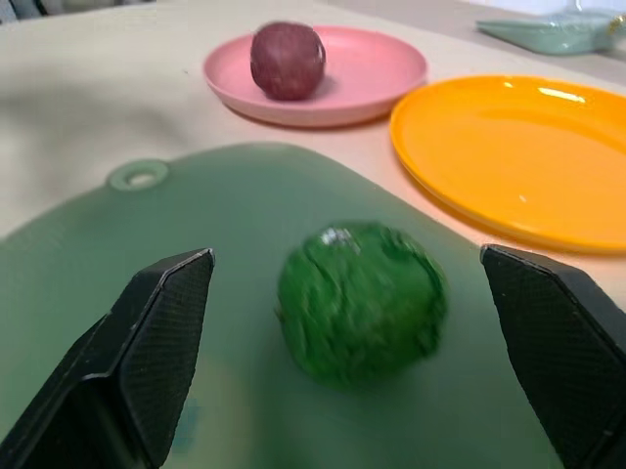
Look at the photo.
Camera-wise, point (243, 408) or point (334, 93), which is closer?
point (243, 408)
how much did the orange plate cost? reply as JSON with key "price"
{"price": "can't tell from the photo"}
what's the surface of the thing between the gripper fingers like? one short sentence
It's wrinkled and a bit shiny.
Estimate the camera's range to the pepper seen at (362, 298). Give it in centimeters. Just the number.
11.5
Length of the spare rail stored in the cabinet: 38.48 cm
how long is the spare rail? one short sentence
The spare rail is 38.48 cm long.
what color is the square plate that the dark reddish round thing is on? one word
Round
